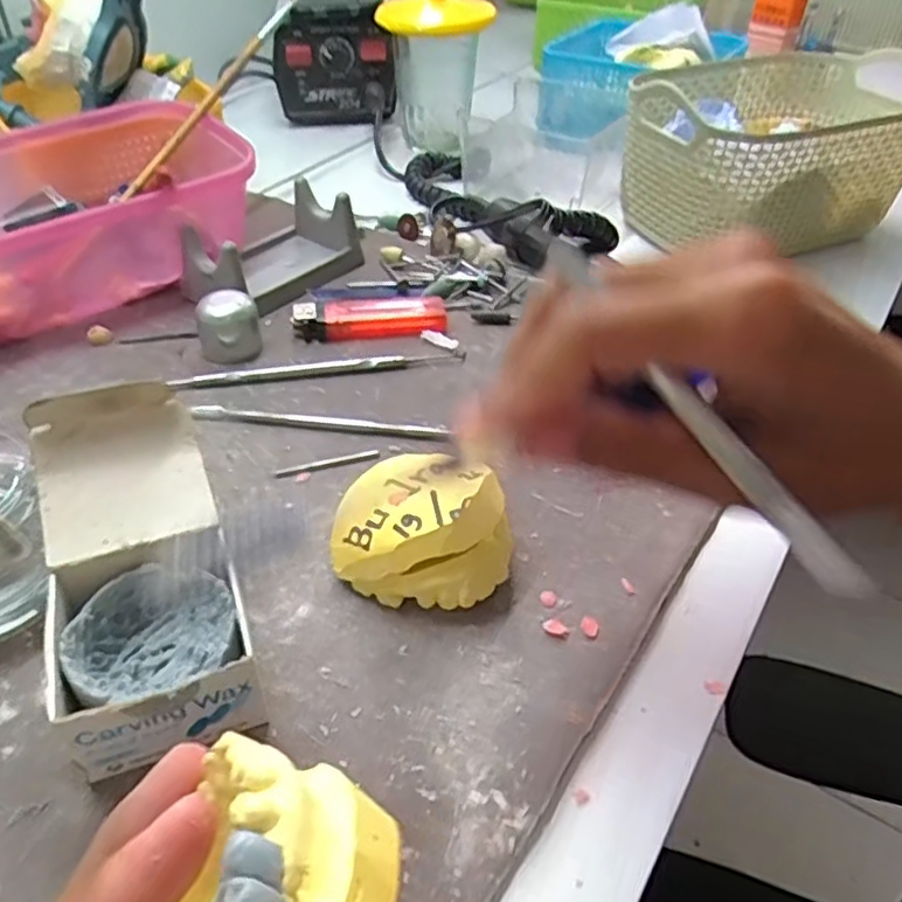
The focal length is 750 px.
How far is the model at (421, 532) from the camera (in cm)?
26.3
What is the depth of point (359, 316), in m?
0.39
